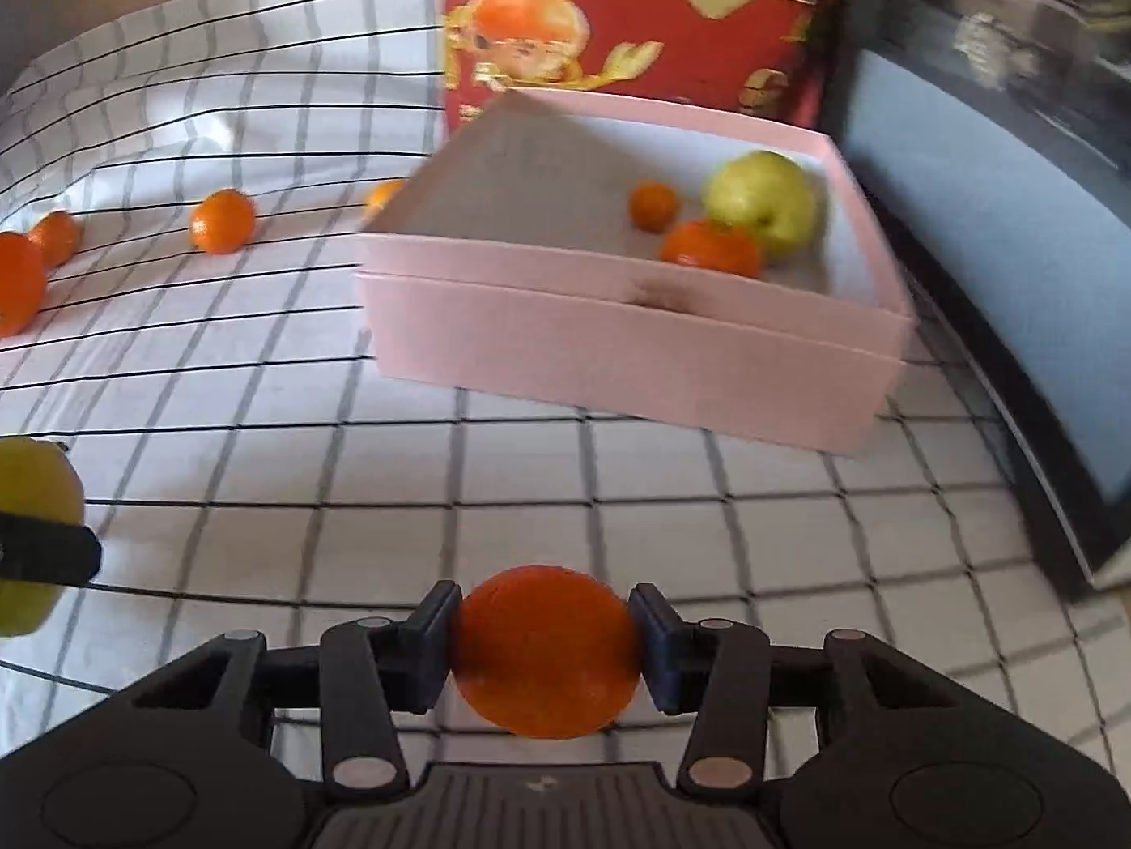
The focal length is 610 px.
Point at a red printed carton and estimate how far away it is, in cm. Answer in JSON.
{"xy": [634, 13], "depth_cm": 27.3}
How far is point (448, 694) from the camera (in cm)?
16.7
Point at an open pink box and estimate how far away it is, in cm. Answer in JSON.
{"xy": [618, 345], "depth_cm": 20.7}
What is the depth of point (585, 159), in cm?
33.2
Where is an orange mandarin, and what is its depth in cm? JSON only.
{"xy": [546, 653], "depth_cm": 10.7}
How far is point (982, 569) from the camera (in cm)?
19.0
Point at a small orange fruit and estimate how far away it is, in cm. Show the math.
Pixel: (654, 205)
Edges: (627, 198), (677, 215)
Span in pixels = sqrt((677 - 627)^2 + (215 - 198)^2) = 53 px
Actual span: about 2.9 cm
Depth = focal length * actual span / span in pixels = 610 * 2.9 / 53 = 33.4 cm
